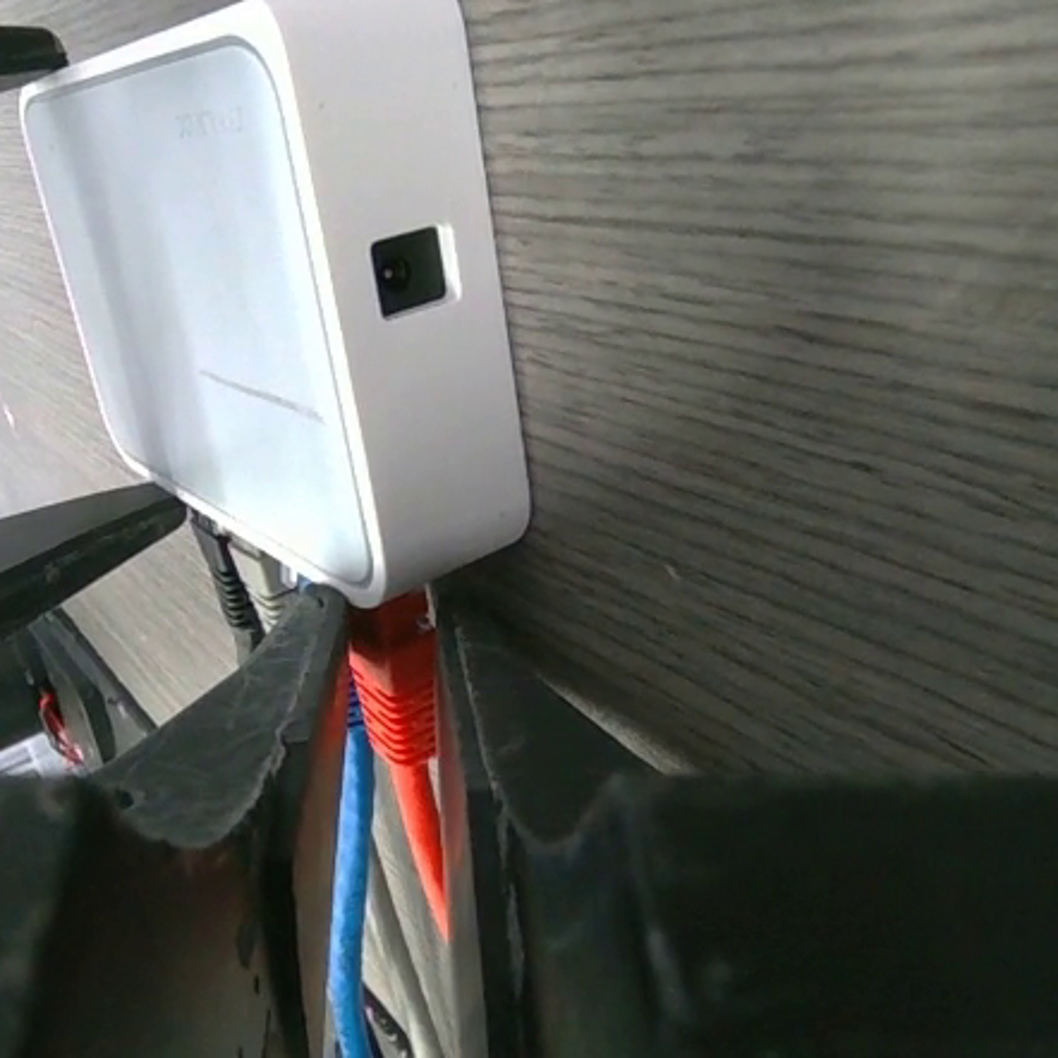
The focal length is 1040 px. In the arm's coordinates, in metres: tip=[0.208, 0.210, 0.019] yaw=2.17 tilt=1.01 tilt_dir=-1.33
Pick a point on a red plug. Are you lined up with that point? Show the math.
Red plug: pixel (393, 688)
Where the gripper would land if lowered vertically: (447, 580)
Offset right in the image ≈ 0.007 m, ignoring height (the point only appears left of the landing spot because of the viewpoint)
Offset up in the image ≈ -0.009 m
Image right, in the arm's axes = (cos(yaw), sin(yaw)) = (cos(2.17), sin(2.17)) = (-0.564, 0.826)
Image up, in the arm's axes = (-sin(yaw), cos(yaw)) = (-0.826, -0.564)
Move = offset right × image right + offset up × image up = 0.007 × (-0.564, 0.826) + (-0.009) × (-0.826, -0.564) = (0.003, 0.011) m
Target = tip + move = (0.208, 0.210) + (0.003, 0.011) = (0.211, 0.221) m
Length of the move = √(0.003² + 0.011²) = 0.011 m
Lined up (within 0.02 m)? 0.011 < 0.02, so yes
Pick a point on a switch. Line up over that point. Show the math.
Switch: pixel (230, 317)
Where the gripper would land if lowered vertically: (447, 580)
Offset right in the image ≈ -0.014 m
Offset up in the image ≈ 0.043 m
Image right, in the arm's axes = (cos(yaw), sin(yaw)) = (cos(2.17), sin(2.17)) = (-0.564, 0.826)
Image up, in the arm's axes = (-sin(yaw), cos(yaw)) = (-0.826, -0.564)
Move = offset right × image right + offset up × image up = -0.014 × (-0.564, 0.826) + 0.043 × (-0.826, -0.564) = (-0.028, -0.036) m
Target = tip + move = (0.208, 0.210) + (-0.028, -0.036) = (0.180, 0.174) m
Length of the move = √((-0.028)² + (-0.036)²) = 0.046 m
Lined up to begin with (within 0.02 m)? 0.046 ≥ 0.02, so no
